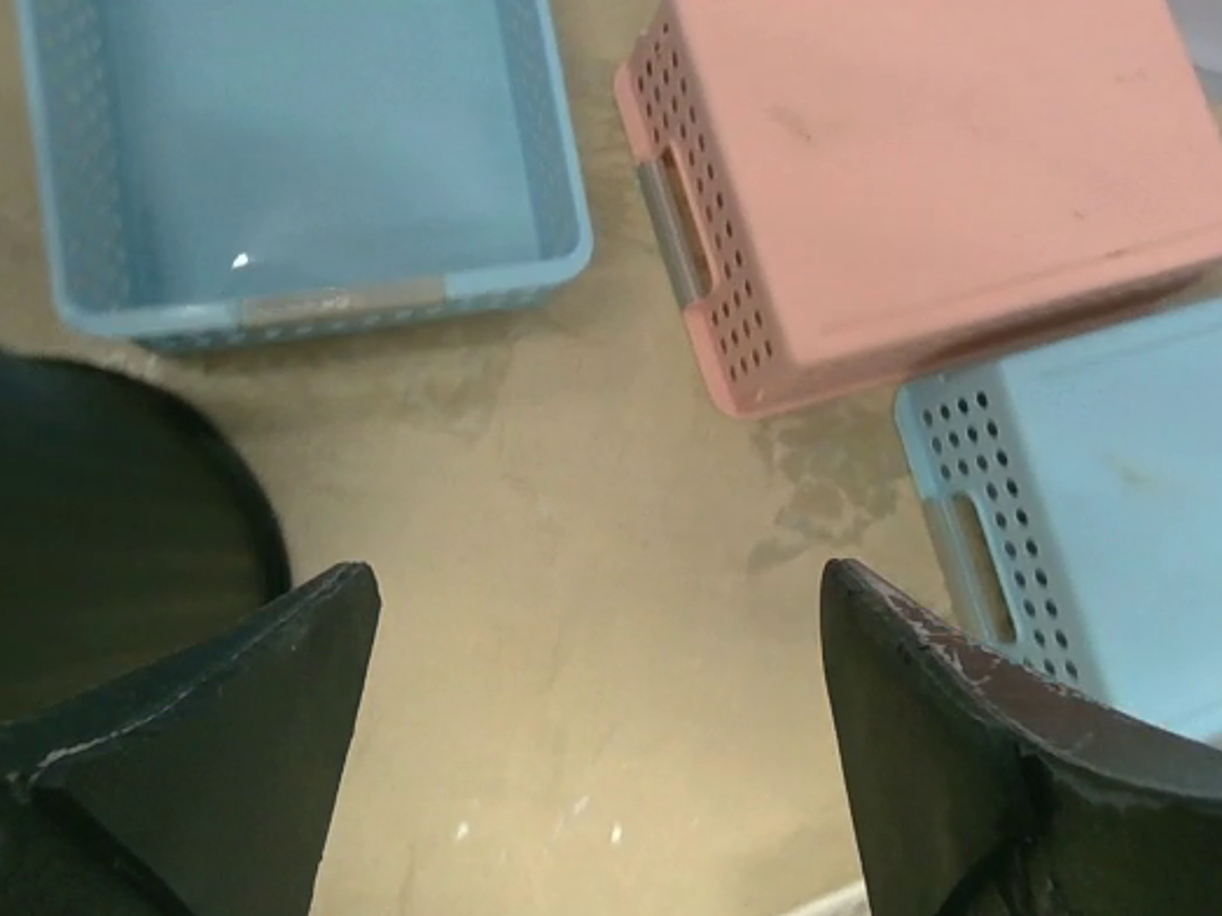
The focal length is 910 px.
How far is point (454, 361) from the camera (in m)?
0.449
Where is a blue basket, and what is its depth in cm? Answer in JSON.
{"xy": [300, 106], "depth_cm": 45.3}
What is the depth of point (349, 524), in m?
0.427
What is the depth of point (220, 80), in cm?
44.8
